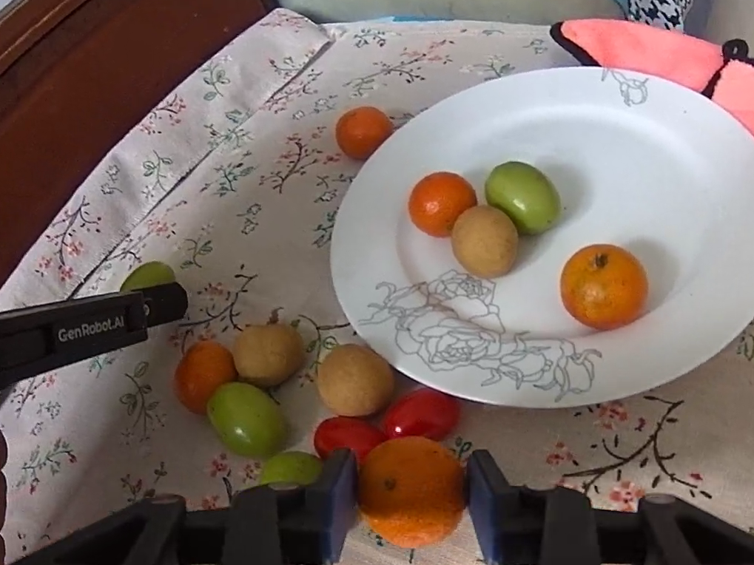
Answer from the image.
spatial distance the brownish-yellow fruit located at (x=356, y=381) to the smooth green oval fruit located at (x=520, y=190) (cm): 10
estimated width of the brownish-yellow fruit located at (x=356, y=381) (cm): 3
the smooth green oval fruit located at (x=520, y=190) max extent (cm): 3
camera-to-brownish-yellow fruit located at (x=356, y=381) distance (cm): 20
